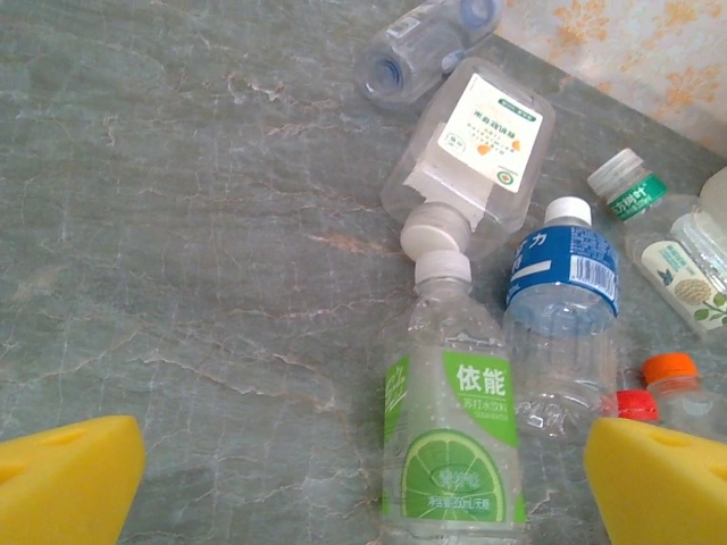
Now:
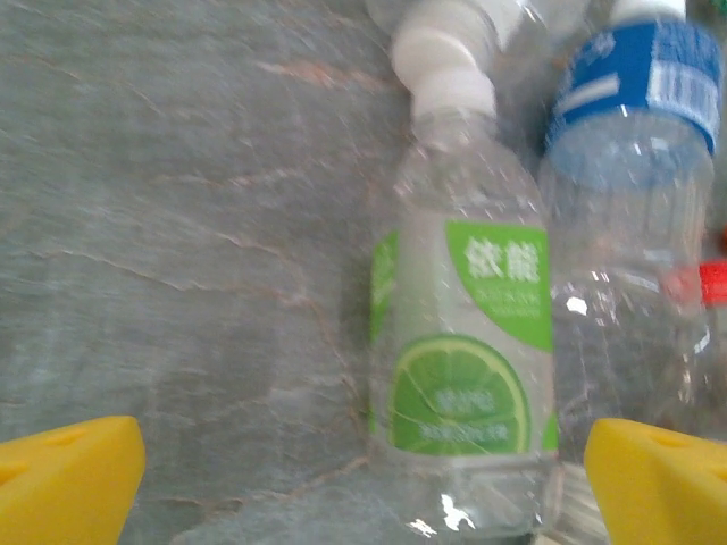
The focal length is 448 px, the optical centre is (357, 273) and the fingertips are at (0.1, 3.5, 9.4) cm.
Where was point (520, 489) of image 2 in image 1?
out of view
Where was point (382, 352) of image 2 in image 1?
[395, 446]
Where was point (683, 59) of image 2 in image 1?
[589, 253]
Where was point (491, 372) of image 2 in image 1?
[476, 459]
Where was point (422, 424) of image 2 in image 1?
[429, 495]
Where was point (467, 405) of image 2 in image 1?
[461, 482]
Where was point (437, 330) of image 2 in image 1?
[439, 427]
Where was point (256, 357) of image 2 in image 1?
[295, 450]
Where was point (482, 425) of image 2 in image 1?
[471, 497]
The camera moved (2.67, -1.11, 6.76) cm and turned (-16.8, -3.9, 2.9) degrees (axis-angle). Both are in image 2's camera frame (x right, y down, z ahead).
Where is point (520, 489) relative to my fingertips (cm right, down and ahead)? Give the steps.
Same point in image 1: out of view, so can't triangulate
Estimated depth ~ 13.3 cm
Right of the camera = (x - centre x) * depth / focal length = (520 - 357) * 13.3 / 448 = 4.8 cm
Down from the camera = (y - centre y) * depth / focal length = (489 - 273) * 13.3 / 448 = 6.4 cm
From the fingertips = (right, down, depth) - fingertips = (4.8, 6.4, 13.3) - (0.1, 3.5, 9.4) = (4.7, 2.9, 3.9) cm
Between the fingers? no
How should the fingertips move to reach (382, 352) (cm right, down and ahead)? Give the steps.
Same point in image 1: (395, 446)
Lens distortion: small
With the camera's turn undone = (395, 446) rotated by (16.8, 3.9, -2.9) degrees = (428, 305)
Shift in y = 305 - 352 = -47 px
Pixels from centre = 305 - 273 = 32 px
Depth = (focal length * move down - pixels from centre * move ahead) / shift = (448 * (-1.11) - 32 * 6.76) / (-47) = (-497.28 - 216.32) / (-47) = -713.6 / (-47) = 15.2 cm
Right of the camera = (x - centre x) * depth / focal length = (382 - 357) * 15.2 / 448 = 0.8 cm
Down from the camera = (y - centre y) * depth / focal length = (352 - 273) * 15.2 / 448 = 2.7 cm
From the fingertips = (right, down, depth) - fingertips = (0.8, 2.7, 15.2) - (0.1, 3.5, 9.4) = (0.7, -0.8, 5.8) cm
Between the fingers? no
